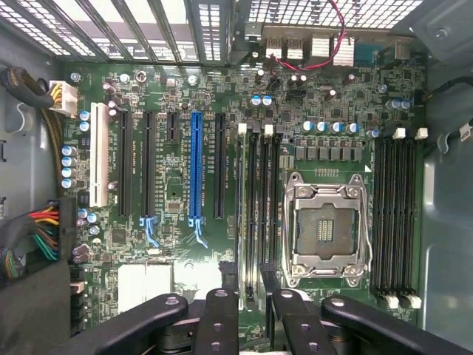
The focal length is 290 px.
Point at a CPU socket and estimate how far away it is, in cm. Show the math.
Location: (326, 240)
Edge pixels: (327, 184), (327, 276)
Apparent span = 276 - 184 = 92 px
Physical span: about 8.3 cm
Distance = focal length * physical span / apparent span = 290 * 8.3 / 92 = 26.2 cm
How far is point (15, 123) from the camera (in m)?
0.202
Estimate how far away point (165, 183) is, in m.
0.258
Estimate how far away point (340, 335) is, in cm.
9.5
